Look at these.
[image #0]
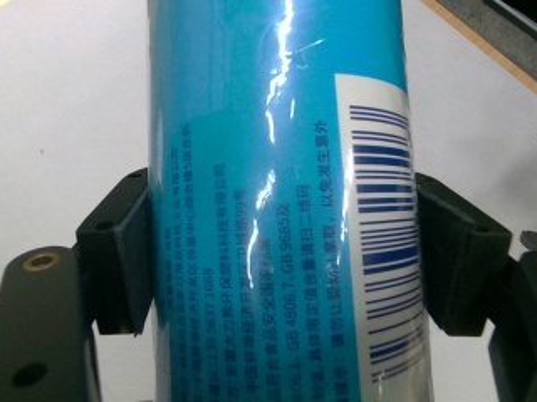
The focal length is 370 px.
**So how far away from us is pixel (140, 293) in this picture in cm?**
8.2 cm

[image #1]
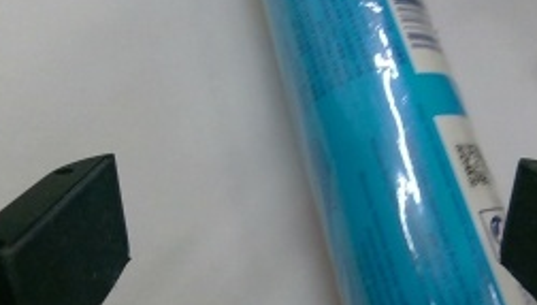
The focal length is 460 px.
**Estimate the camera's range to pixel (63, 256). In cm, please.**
7.6 cm

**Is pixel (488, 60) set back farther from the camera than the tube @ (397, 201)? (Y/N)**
Y

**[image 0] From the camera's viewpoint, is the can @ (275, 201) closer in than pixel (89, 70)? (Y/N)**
Y

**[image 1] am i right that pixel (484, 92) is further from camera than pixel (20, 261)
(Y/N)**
Y

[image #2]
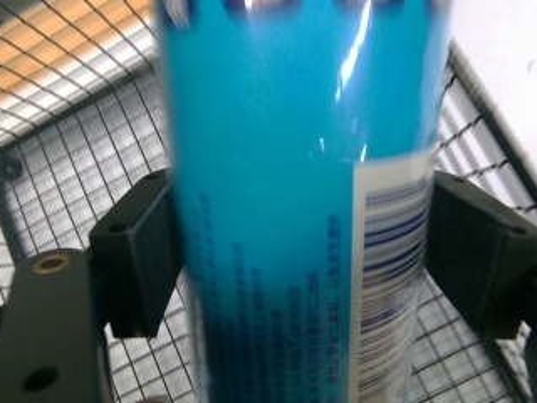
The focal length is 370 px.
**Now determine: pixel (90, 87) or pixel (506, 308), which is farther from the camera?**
Pixel (90, 87)

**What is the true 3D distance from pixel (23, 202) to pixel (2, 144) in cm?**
3.8 cm

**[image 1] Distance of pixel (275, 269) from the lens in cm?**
18.2 cm

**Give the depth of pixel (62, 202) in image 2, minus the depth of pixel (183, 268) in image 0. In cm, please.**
14.2 cm

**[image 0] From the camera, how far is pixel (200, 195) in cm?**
7.1 cm

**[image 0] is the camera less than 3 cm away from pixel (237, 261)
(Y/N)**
N

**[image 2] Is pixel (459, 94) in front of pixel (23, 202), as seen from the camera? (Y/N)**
Y

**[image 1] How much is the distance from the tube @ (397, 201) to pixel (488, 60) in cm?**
12.4 cm

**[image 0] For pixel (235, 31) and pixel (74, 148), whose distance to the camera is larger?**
Pixel (74, 148)

